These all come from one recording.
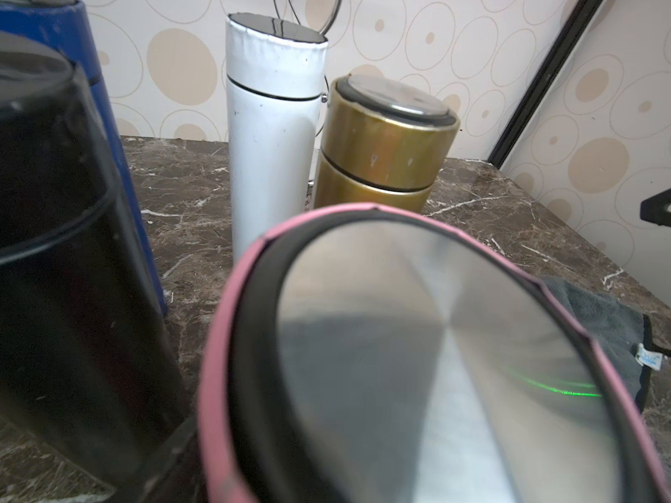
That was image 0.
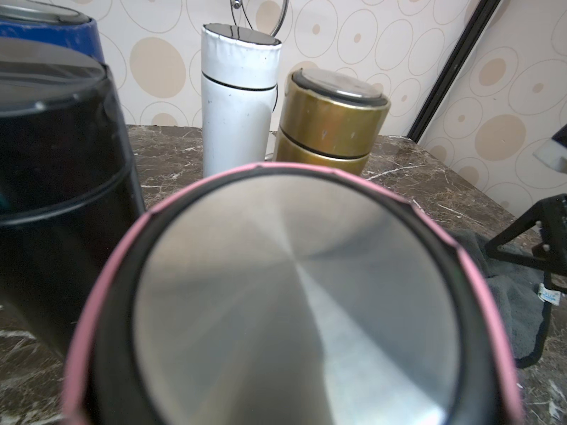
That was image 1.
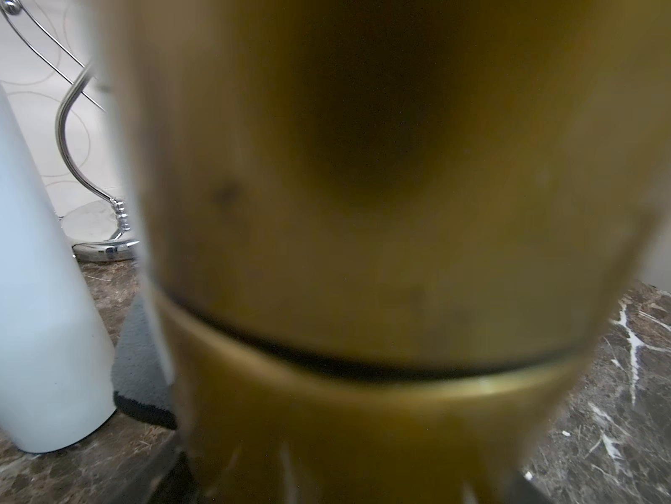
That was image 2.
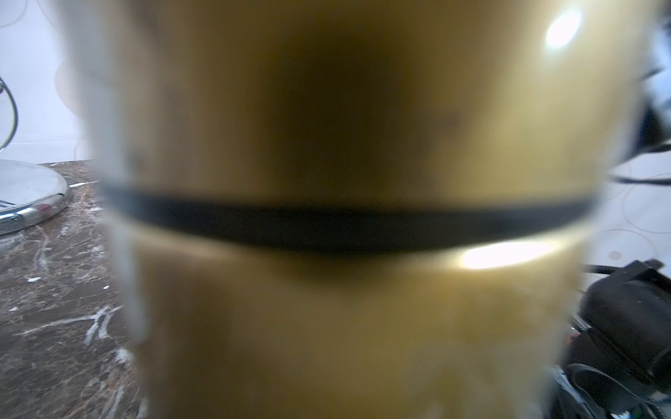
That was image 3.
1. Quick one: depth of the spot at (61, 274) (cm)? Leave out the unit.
21.9
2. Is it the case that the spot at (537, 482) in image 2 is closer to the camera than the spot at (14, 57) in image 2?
Yep
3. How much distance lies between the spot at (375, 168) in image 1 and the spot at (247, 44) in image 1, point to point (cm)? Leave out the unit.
47.2
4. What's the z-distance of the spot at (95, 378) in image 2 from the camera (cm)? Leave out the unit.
17.8
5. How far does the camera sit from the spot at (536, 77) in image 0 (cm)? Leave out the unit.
67.2
